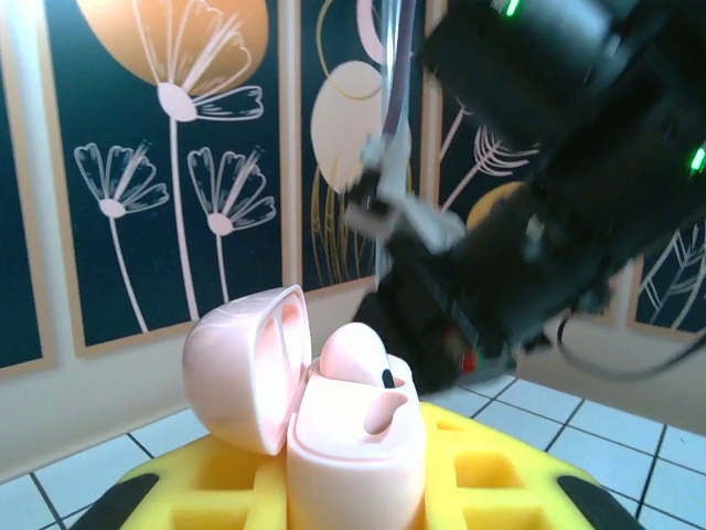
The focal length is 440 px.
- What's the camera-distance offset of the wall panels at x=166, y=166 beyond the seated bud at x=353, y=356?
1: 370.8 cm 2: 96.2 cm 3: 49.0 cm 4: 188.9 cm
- 3
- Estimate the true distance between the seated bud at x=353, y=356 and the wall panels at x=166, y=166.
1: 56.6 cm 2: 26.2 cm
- 1
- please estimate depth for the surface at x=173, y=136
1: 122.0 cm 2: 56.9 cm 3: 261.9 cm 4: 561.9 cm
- 2
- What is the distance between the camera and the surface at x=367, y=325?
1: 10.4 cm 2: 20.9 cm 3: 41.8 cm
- 2
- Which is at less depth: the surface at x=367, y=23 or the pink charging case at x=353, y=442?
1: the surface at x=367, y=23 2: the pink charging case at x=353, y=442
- 2
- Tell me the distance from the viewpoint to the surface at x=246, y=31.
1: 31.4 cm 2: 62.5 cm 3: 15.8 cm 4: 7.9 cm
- 2
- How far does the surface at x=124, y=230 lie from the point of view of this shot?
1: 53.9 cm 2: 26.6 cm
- 1
